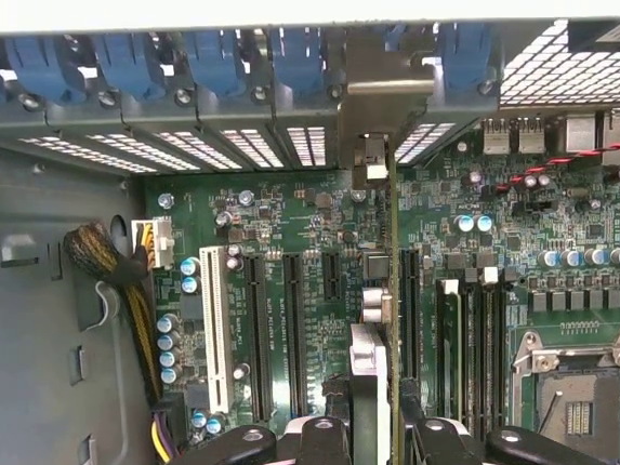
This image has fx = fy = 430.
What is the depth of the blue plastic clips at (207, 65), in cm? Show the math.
Physical size: about 1.1 cm
Opposite edges: (191, 69), (236, 59)
Size in pixels = sqrt((236 - 191)^2 + (69 - 59)^2) = 46 px
Depth = focal length * physical size / size in pixels = 430 * 1.1 / 46 = 10.3 cm
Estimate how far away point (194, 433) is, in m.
0.225
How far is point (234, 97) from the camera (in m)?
0.113
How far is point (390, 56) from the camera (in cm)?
10.6
